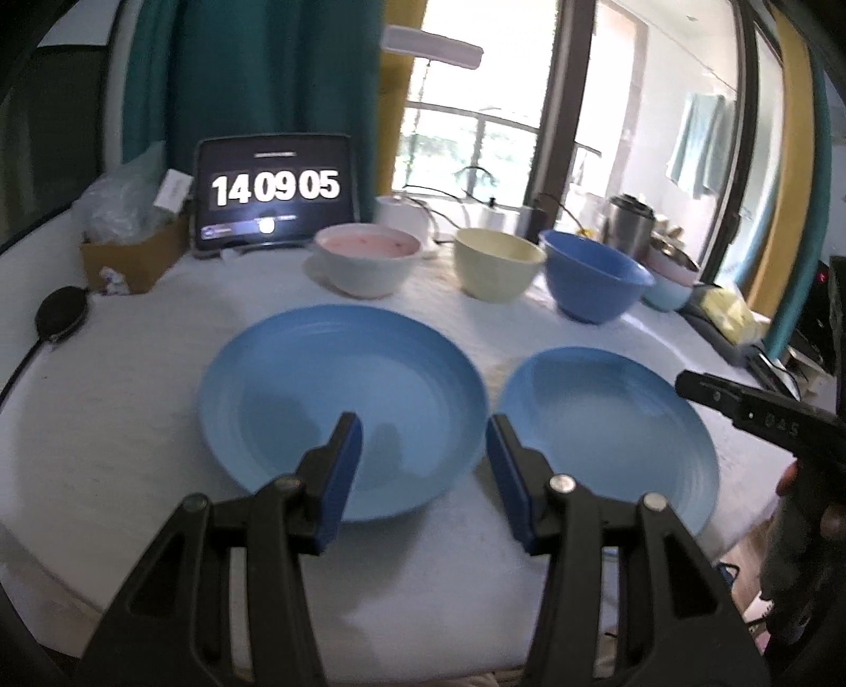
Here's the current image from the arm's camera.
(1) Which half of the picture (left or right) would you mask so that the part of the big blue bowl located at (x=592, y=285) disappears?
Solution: Right.
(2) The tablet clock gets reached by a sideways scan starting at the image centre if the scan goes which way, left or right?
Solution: Left.
